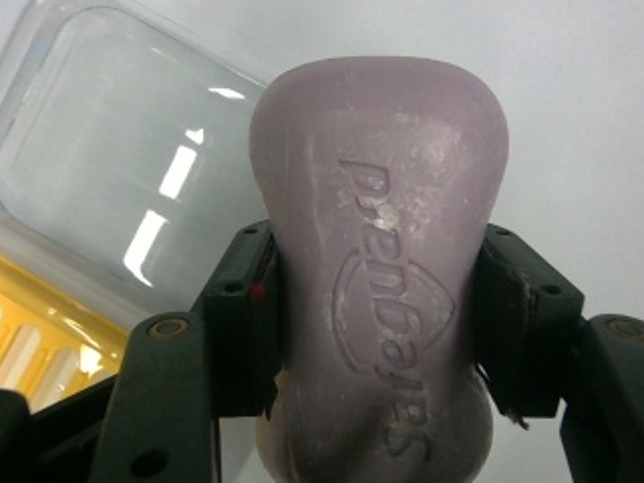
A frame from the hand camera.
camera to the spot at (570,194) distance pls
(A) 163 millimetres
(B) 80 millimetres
A
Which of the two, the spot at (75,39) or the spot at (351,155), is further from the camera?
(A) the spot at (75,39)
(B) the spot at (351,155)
A
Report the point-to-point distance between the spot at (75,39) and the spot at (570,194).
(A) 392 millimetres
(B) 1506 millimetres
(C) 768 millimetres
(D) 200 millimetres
D
